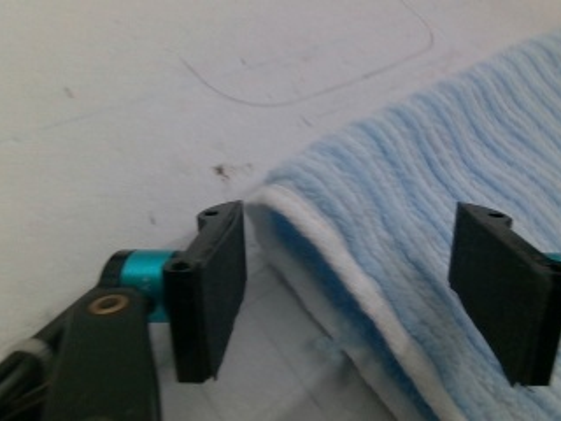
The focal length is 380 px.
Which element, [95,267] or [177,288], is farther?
[95,267]

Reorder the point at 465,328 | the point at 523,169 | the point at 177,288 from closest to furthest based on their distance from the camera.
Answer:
the point at 177,288 → the point at 465,328 → the point at 523,169

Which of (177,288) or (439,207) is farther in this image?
(439,207)

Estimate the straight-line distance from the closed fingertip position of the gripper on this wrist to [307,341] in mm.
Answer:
32

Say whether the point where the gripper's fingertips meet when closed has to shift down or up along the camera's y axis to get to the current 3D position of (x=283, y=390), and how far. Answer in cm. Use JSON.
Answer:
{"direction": "down", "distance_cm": 3.7}

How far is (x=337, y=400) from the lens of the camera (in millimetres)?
96

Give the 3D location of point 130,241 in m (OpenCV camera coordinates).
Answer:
(-0.041, 0.008, 0.109)

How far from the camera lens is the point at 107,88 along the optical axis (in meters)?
0.138

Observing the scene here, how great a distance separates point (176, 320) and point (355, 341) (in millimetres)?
54

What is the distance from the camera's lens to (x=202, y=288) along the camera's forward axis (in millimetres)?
67

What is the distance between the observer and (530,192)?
0.137m

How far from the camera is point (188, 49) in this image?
15.7 cm

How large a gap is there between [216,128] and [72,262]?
0.063 metres

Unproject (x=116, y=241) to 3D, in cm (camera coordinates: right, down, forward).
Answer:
(-4.5, 0.8, 10.8)

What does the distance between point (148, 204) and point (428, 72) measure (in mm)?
150

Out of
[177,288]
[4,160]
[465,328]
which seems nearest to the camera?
[177,288]

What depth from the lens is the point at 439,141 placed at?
0.138 m

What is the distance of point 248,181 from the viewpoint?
127 millimetres

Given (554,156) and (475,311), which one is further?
(554,156)

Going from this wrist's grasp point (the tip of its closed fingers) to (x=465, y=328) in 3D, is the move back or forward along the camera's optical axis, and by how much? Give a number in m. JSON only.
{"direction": "back", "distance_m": 0.020}

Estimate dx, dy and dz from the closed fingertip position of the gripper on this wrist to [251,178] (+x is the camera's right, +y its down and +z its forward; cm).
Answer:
(-2.9, -1.8, 1.6)

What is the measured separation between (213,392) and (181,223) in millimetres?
47

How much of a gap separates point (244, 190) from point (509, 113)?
0.126 metres

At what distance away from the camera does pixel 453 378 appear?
3.38 inches

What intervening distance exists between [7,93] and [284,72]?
0.319 feet

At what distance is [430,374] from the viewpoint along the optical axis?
3.34 inches

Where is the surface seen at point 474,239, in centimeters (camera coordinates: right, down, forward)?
(4.5, 0.7, 8.5)
